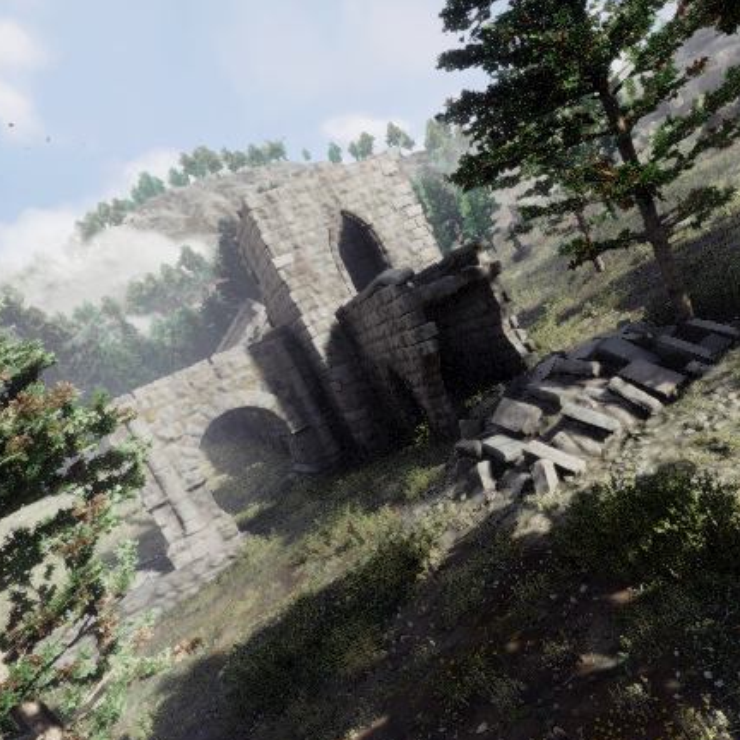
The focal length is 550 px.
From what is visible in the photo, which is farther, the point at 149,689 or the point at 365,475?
the point at 365,475

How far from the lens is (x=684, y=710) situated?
4209 millimetres

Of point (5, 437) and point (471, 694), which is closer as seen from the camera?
point (471, 694)

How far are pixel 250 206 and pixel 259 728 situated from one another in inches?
606

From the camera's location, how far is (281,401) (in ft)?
70.0

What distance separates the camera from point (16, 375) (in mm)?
8747

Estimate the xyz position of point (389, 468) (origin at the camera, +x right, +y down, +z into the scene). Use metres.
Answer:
(0.68, 3.19, 17.41)

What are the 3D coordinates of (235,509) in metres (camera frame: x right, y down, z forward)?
(-6.01, 6.42, 25.35)

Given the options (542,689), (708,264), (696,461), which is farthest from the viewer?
(708,264)

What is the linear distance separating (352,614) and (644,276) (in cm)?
1439

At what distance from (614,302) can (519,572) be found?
463 inches

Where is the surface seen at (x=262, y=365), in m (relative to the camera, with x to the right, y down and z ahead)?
(-3.95, -0.09, 21.34)

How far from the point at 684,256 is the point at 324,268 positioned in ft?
39.8

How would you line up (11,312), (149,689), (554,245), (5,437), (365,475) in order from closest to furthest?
(5,437)
(149,689)
(365,475)
(554,245)
(11,312)

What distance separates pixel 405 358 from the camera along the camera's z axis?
15835mm

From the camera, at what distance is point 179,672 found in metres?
13.3

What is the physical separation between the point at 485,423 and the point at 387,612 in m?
5.90

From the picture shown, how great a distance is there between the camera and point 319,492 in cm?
1921

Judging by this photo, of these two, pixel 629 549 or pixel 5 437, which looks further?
pixel 5 437

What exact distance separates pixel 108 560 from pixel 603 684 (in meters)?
25.9

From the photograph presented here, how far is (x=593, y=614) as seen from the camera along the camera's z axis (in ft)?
19.8

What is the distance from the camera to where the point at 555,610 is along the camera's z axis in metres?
6.48

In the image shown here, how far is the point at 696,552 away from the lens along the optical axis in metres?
5.52
